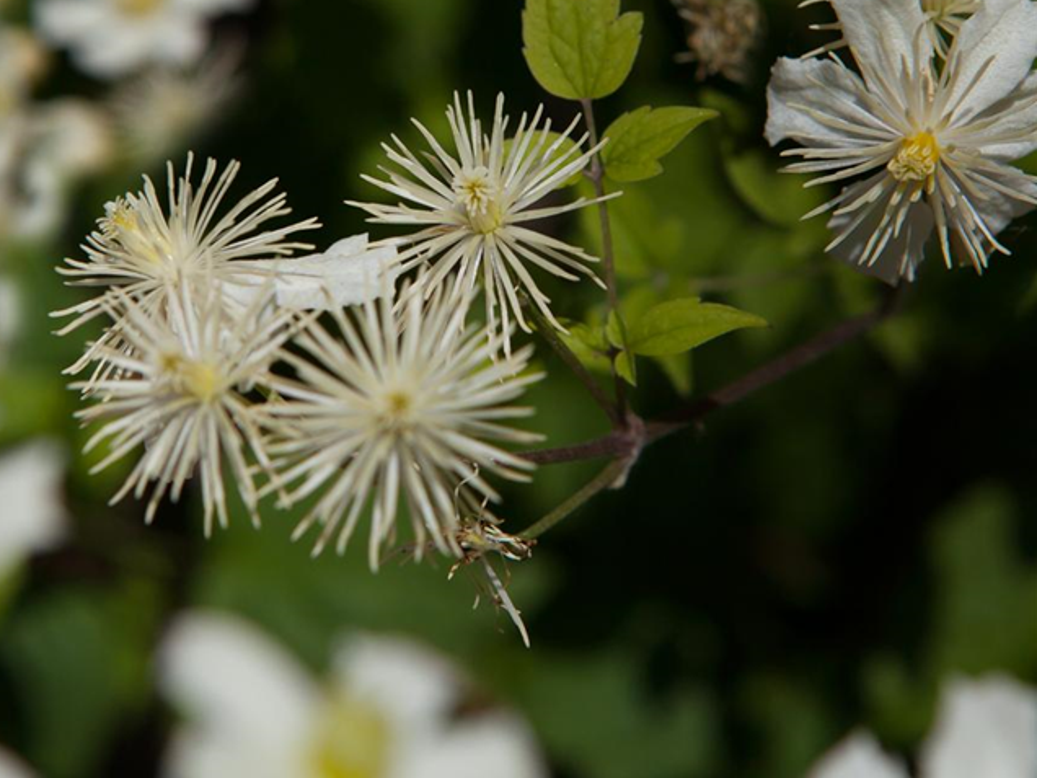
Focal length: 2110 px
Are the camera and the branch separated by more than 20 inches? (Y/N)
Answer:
N
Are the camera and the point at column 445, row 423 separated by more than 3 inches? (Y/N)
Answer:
Y
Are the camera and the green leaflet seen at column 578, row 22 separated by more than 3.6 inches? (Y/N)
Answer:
Y
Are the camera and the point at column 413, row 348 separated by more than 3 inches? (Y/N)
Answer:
Y
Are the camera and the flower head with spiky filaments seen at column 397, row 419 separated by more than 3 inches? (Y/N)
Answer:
Y
